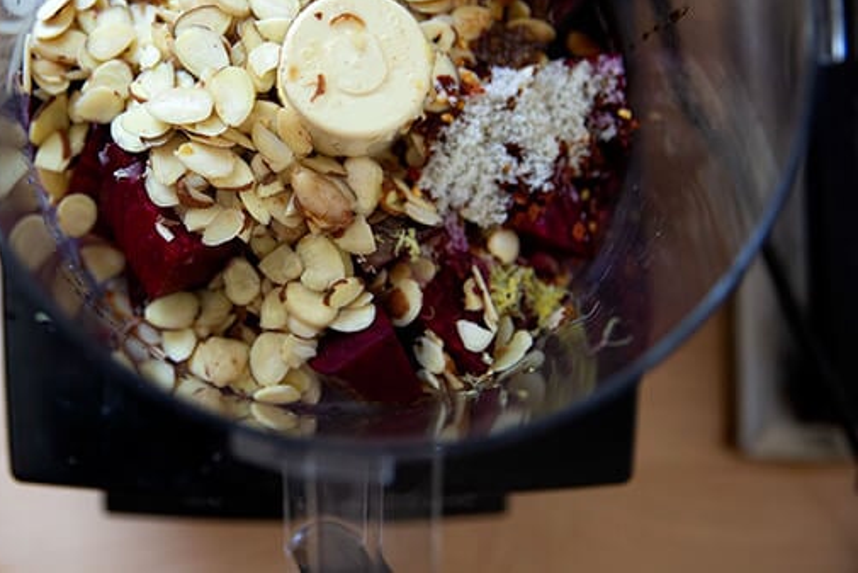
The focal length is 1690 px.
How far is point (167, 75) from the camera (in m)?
0.459
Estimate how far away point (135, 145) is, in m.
0.457
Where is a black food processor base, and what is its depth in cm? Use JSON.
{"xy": [201, 461], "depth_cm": 51.5}
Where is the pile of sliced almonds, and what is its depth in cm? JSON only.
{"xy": [221, 99], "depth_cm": 45.1}
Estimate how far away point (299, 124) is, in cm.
45.5
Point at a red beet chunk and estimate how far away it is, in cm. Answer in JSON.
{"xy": [153, 232], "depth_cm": 45.5}
